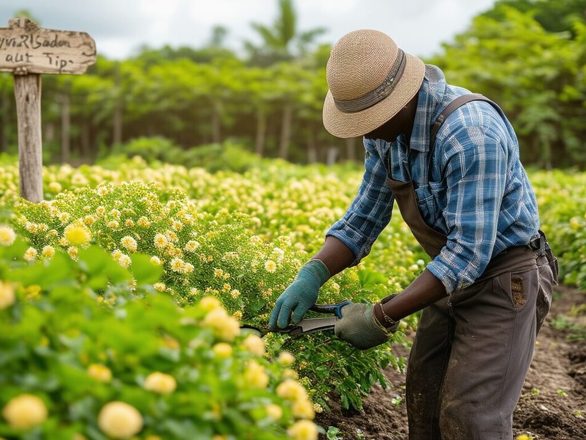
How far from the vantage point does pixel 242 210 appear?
4421 millimetres

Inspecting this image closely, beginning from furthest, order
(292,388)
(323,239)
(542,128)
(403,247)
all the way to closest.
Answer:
1. (542,128)
2. (403,247)
3. (323,239)
4. (292,388)

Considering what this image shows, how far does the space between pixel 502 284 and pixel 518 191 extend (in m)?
0.34

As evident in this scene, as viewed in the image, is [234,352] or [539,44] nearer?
[234,352]

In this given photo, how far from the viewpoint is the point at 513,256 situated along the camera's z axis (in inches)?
90.3

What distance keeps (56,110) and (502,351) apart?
1898 centimetres

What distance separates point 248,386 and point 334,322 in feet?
4.08

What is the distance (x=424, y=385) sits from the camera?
2.61 metres

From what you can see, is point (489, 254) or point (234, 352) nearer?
point (234, 352)

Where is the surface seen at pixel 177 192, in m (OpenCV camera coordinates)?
(-0.56, -0.13, 2.97)

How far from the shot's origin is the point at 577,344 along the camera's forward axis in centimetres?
495

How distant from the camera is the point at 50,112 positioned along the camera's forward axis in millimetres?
19058

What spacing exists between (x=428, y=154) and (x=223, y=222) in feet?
4.02

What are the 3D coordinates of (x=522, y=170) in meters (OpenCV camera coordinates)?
(0.86, -0.19, 2.35)

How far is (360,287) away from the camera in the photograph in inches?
111

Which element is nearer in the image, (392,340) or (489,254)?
(489,254)

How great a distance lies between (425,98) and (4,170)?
156 inches

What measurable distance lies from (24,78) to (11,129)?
1688 centimetres

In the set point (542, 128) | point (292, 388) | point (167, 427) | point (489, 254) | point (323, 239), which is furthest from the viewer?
point (542, 128)

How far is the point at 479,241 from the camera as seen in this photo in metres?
2.06

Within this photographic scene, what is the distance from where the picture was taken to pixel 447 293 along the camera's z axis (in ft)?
6.96

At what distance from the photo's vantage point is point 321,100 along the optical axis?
59.9 ft

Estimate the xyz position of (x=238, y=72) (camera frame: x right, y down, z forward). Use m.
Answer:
(-1.64, -4.45, 18.65)
